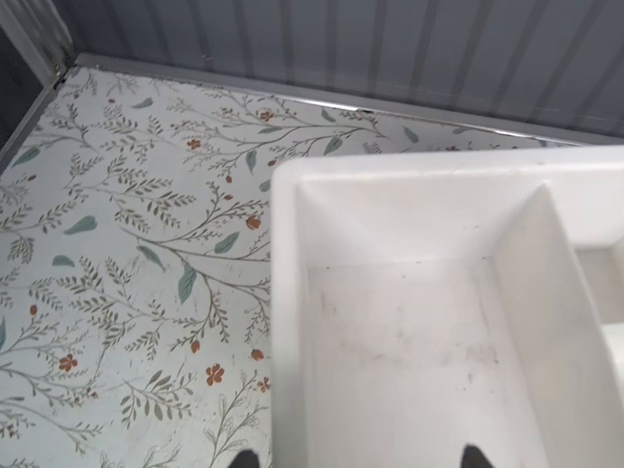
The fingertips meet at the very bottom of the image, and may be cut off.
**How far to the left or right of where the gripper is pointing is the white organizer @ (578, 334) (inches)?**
Right by 2.9 inches.

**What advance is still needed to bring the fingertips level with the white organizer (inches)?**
1.7 inches.

